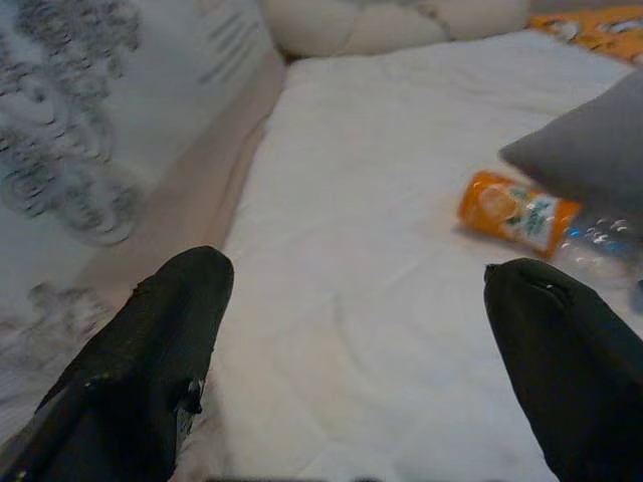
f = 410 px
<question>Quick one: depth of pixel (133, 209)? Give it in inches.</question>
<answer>Along the camera's viewing axis, pixel (133, 209) is 13.6 inches out.</answer>
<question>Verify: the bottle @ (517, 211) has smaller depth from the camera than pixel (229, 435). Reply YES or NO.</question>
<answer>NO</answer>
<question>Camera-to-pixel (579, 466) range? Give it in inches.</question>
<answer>The camera sees pixel (579, 466) at a depth of 2.6 inches.</answer>
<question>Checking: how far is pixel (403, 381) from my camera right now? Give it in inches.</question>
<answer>From the lens, pixel (403, 381) is about 11.4 inches away.</answer>
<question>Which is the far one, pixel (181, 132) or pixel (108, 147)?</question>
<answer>Comparing pixel (108, 147) and pixel (181, 132), the more distant object is pixel (181, 132).</answer>
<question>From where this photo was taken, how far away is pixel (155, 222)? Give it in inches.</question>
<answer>From where the picture was taken, pixel (155, 222) is about 14.6 inches away.</answer>
